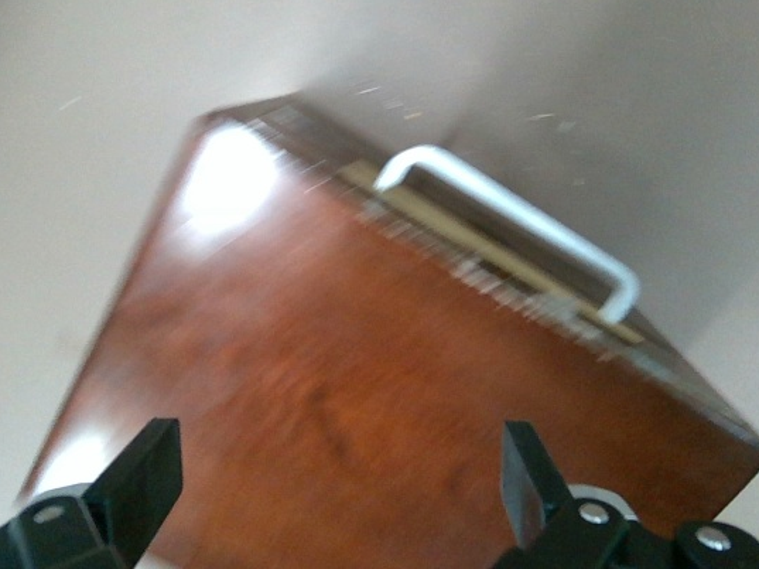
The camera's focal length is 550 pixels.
Input: Seen from my wrist camera, is the handle above or below my line, and how far? (Unit: centimeters) Spell it out.
Output: Up: nine centimetres.
Input: How far must I translate sideways so my jaws align with the handle? (Unit: centimeters) Spell it out.
Output: Right: five centimetres.
Input: distance camera the handle
(Unit: centimeters) Spell it out.
Output: Thirty-five centimetres.
